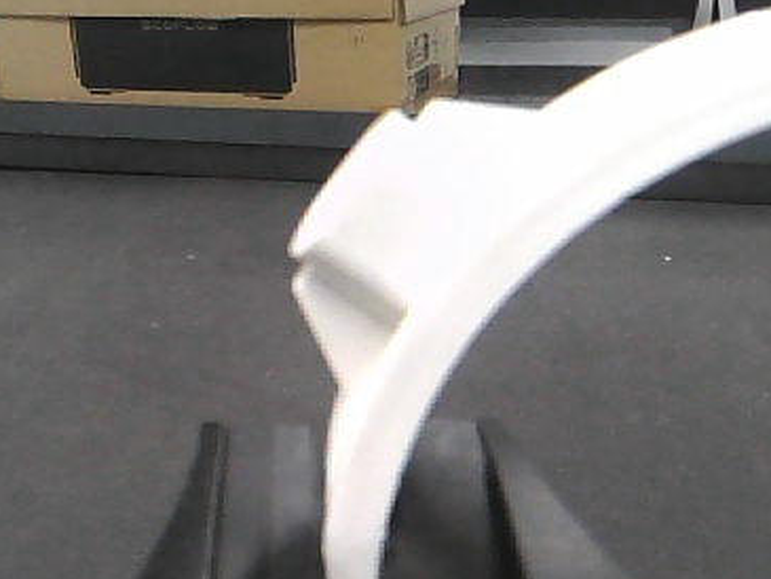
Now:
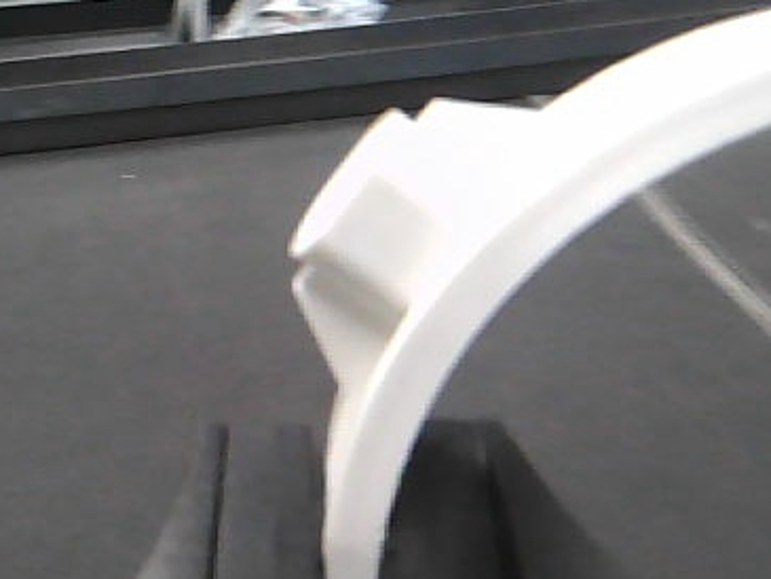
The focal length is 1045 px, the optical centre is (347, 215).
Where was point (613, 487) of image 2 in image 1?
[636, 513]
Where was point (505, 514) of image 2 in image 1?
on the gripper
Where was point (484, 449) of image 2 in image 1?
on the gripper
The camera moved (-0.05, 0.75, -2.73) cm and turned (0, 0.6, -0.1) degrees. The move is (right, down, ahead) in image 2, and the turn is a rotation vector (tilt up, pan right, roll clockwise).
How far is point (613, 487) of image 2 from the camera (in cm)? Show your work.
Same point in image 1: (636, 513)
Lens distortion: small
With the camera's turn undone = (636, 513) rotated by (0, -0.6, 0.1) degrees = (624, 513)
Parallax in y = 513 − 487 = 26 px
Pixels from centre = 513 − 215 = 298 px
Depth = (focal length × move down − pixels from centre × move ahead) / parallax = (1045 × 0.75 − 298 × (-2.73)) / 26 = (783.75 − (-813.54)) / 26 = 1597.29 / 26 = 61.4 cm
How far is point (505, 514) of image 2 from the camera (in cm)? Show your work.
Same point in image 1: it moves with the camera, so can't triangulate
Depth by eye ≈ 9.2 cm
